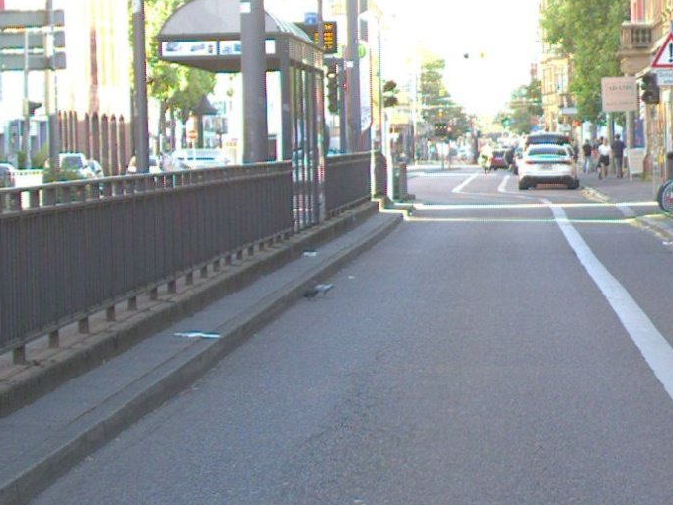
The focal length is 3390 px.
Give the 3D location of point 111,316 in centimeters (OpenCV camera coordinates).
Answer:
(-142, 40, 2148)

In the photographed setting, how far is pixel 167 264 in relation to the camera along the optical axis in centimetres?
2450

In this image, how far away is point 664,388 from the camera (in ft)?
64.6

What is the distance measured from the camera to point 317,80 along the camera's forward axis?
42.5m

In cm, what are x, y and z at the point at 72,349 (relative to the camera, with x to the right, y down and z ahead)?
(-146, 53, 1884)

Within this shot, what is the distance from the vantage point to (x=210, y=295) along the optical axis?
26078mm

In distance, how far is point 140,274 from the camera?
2289cm

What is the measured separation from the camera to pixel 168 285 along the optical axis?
987 inches

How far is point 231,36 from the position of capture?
139 ft

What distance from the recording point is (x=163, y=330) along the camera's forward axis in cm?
2288

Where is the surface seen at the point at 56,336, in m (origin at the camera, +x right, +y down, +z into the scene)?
(-1.54, 0.46, 18.80)

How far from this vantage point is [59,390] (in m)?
17.6
